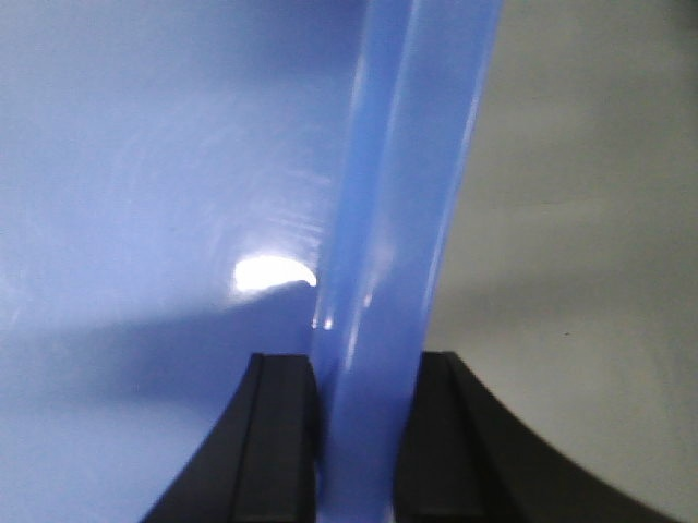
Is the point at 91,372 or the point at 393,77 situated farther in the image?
the point at 91,372

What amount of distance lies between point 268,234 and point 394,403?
0.207 feet

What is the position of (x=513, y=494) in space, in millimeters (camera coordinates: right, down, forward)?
(19, 30, 64)

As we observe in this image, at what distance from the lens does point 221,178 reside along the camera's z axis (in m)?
0.138

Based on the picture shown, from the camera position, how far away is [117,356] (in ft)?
0.468

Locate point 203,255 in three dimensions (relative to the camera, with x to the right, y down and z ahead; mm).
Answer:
(-37, 3, 140)

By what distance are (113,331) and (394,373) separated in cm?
8.6

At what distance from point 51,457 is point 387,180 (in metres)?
0.121

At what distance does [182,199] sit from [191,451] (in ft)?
0.225

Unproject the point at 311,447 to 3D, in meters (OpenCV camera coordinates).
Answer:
(-0.006, 0.034, 0.089)

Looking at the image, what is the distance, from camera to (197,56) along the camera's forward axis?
13.6 cm

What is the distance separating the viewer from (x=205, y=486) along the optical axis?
0.234 ft

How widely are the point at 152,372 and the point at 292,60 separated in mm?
89

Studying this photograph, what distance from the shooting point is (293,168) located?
0.137 meters

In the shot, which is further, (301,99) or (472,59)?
(301,99)

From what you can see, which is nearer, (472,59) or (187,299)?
(472,59)

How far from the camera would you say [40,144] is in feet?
0.450

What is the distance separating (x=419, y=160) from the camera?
92 millimetres

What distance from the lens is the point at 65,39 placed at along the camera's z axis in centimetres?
13.4

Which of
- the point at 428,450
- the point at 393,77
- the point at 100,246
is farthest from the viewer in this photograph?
the point at 100,246

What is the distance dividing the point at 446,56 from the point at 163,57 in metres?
0.079

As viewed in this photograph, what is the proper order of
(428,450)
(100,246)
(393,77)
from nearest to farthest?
1. (428,450)
2. (393,77)
3. (100,246)

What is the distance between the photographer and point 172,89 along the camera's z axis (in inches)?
5.35
